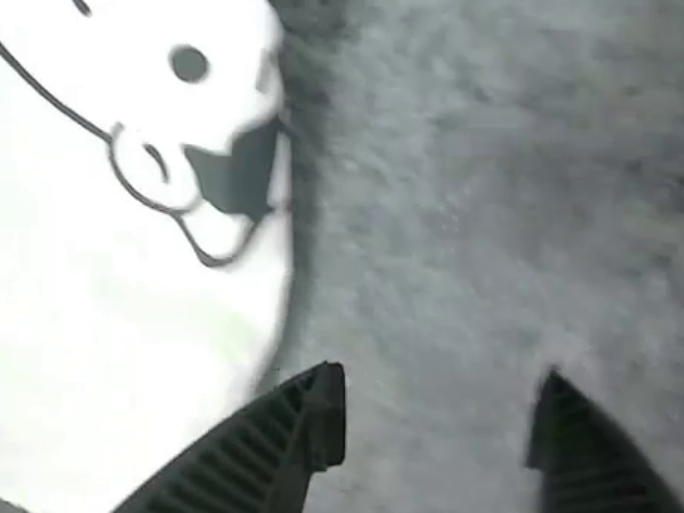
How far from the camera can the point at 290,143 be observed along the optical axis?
0.654 ft

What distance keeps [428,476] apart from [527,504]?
3.4 centimetres

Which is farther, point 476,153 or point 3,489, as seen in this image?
point 3,489

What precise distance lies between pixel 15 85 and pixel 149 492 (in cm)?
14.7

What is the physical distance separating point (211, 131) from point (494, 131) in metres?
0.081

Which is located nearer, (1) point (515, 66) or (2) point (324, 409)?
(2) point (324, 409)

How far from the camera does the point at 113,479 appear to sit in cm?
22.0

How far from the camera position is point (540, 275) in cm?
20.0

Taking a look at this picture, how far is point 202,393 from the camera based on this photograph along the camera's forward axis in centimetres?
21.4

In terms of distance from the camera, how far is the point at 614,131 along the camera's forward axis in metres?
0.191

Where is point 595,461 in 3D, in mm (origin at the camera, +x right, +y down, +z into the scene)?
(38, 31, 99)

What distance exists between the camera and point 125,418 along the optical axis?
0.712 ft

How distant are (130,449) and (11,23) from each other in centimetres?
13.1

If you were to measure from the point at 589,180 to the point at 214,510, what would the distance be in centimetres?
14.8

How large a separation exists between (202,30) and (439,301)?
0.334 feet

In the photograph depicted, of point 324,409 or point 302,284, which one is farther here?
point 302,284

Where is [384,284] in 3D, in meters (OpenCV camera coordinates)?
(0.013, 0.009, 0.204)

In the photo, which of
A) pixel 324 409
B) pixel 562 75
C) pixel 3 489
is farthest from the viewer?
pixel 3 489

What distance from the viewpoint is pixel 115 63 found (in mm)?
193

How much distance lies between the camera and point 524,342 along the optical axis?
20.4 cm

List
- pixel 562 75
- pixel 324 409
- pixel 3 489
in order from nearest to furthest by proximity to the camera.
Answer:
pixel 324 409, pixel 562 75, pixel 3 489

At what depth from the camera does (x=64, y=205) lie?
20.4 cm

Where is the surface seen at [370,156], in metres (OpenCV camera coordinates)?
(0.009, -0.029, 0.198)
